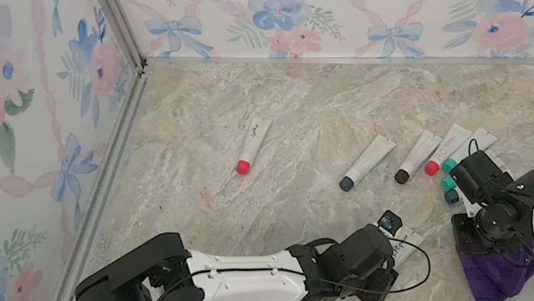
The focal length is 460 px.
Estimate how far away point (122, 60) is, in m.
1.210
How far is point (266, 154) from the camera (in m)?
1.049
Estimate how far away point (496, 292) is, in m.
0.838
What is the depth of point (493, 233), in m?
0.693
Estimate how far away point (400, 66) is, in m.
1.228
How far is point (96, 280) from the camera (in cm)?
47.0
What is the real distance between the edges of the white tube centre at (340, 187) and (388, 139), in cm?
17.0
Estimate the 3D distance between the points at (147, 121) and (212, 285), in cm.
71.7
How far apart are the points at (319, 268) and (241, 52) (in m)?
0.742
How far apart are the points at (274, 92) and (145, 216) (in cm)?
41.2
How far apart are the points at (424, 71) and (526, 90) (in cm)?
26.0
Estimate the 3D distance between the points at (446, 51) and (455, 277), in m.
0.609
